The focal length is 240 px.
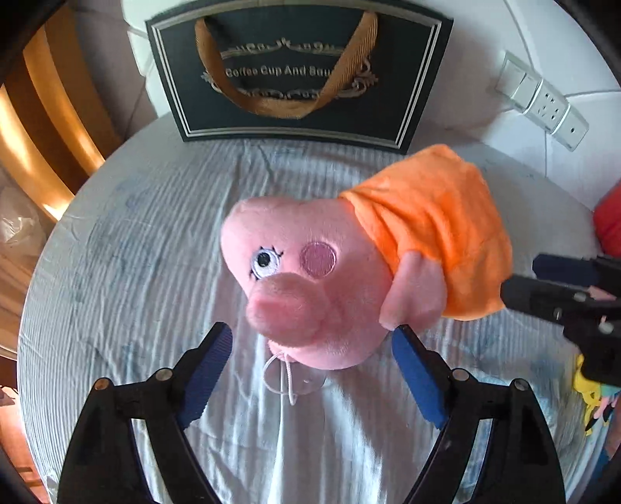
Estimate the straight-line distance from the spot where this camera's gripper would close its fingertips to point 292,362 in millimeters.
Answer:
38

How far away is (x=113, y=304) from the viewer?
15.7cm

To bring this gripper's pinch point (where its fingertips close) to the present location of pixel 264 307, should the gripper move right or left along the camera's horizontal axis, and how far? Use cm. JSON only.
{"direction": "left", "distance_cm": 2.0}

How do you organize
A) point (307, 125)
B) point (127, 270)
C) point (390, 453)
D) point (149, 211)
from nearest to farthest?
point (390, 453) → point (127, 270) → point (149, 211) → point (307, 125)

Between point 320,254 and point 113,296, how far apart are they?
0.19 m

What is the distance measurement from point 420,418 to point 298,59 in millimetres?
320

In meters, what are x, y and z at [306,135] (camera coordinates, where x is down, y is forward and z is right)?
(-0.144, 0.244, -0.004)

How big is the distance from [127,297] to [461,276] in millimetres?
252

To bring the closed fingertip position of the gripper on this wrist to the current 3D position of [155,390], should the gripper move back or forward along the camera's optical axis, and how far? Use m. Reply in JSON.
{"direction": "back", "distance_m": 0.071}

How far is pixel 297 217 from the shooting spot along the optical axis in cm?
13.9

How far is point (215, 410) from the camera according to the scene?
0.13 metres

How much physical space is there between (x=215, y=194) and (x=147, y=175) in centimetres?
10.9

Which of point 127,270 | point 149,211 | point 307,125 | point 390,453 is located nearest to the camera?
point 390,453

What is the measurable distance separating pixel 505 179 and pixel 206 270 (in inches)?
15.96

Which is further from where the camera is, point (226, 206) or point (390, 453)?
point (226, 206)

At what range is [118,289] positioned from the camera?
0.534 feet

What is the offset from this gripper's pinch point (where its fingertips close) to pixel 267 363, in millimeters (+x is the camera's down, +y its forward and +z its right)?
(33, 17, -28)

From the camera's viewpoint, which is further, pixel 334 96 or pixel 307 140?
pixel 307 140

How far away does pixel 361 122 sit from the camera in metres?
0.23

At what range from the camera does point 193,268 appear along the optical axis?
0.17 metres

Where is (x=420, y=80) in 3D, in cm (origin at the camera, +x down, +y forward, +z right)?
(-18.2, 16.6, 11.0)

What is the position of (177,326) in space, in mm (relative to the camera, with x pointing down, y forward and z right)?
(48, 155, -99)

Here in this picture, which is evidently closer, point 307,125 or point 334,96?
point 334,96

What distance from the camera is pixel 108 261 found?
0.17 meters

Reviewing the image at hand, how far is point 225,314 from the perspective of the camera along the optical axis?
161 millimetres

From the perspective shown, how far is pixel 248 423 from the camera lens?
0.13 m

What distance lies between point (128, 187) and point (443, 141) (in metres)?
0.42
